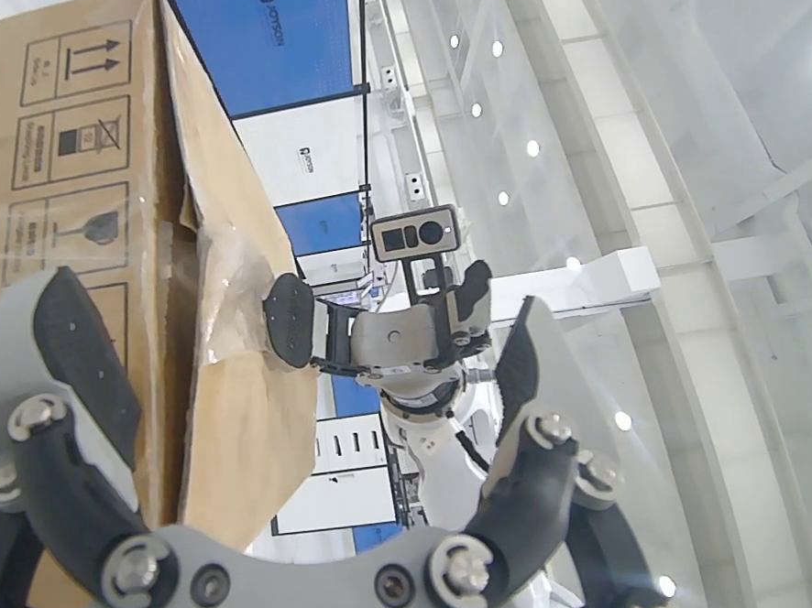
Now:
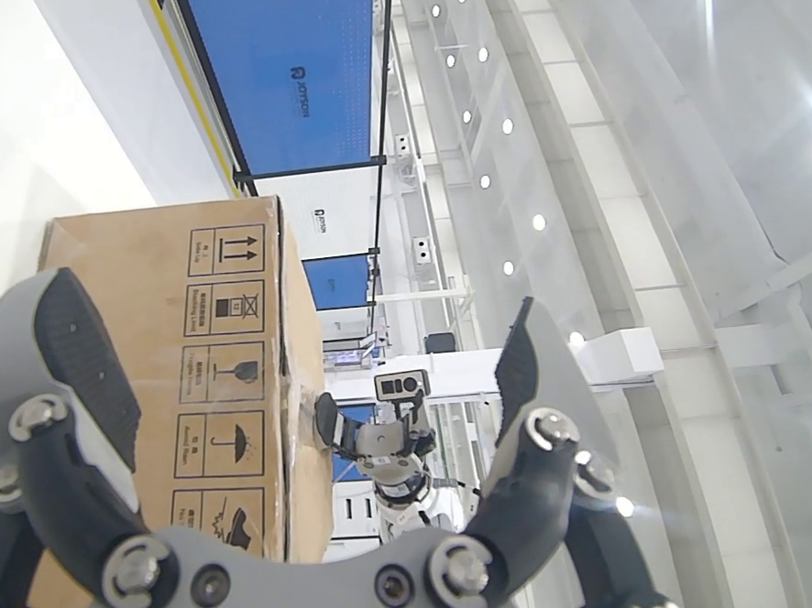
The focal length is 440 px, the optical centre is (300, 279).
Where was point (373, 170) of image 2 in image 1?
[357, 101]
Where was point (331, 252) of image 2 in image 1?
[321, 192]
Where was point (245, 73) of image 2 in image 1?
[210, 1]
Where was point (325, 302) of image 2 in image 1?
[318, 245]
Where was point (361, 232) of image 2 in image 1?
[351, 170]
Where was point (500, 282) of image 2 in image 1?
[496, 213]
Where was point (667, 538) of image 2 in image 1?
[666, 450]
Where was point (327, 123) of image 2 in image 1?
[304, 51]
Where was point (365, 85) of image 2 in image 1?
[341, 5]
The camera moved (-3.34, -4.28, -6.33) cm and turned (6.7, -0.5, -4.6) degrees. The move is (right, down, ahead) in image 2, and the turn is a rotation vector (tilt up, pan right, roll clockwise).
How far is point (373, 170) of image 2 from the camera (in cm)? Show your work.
In image 1: (357, 101)
Lens distortion: small
Without the rotation = (357, 101) rotated by (-6.7, 0.5, 4.6) degrees = (370, 163)
Disparity in y = 163 − 170 = -7 px, too small to triangulate
Estimated depth ≈ 320.4 cm
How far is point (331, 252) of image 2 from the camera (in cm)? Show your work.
In image 1: (321, 192)
Lens distortion: small
Without the rotation = (321, 192) rotated by (-6.7, 0.5, 4.6) degrees = (329, 246)
Disparity in y = 246 − 252 = -6 px, too small to triangulate
Estimated depth ≈ 417.9 cm
